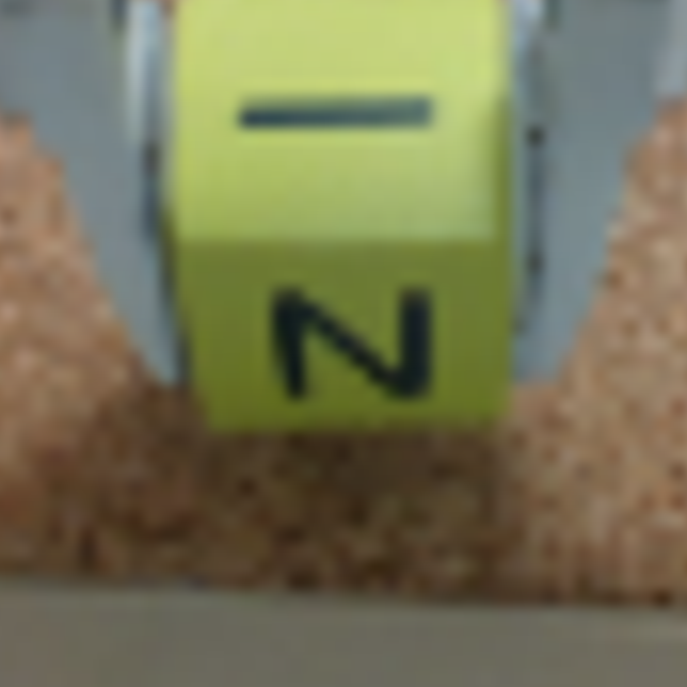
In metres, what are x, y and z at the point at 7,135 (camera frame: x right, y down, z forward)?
(-0.045, -0.028, 0.228)

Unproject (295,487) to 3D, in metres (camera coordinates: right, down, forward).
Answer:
(-0.005, 0.016, 0.192)

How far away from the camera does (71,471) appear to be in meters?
0.189

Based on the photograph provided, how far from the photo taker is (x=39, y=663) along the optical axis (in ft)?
0.620

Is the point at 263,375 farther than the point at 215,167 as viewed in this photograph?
Yes

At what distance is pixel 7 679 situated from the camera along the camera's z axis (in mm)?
191

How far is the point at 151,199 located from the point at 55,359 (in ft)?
0.088

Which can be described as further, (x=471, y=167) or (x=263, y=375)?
(x=263, y=375)

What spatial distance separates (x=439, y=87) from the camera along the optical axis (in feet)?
0.612

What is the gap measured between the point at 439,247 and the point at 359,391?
3.1cm

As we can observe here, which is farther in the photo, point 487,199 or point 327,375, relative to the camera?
point 327,375

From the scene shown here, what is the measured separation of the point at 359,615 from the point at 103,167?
56mm

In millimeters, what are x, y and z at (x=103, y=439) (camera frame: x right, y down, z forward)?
(-27, 11, 193)

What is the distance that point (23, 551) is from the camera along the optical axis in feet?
0.593

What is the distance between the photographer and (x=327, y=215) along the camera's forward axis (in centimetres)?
18.2

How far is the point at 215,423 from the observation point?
0.640ft

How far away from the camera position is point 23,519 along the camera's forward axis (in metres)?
0.184

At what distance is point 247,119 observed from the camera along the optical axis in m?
0.187

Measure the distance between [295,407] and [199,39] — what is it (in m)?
0.044

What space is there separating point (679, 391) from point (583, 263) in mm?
28

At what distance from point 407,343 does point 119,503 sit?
3.8 centimetres
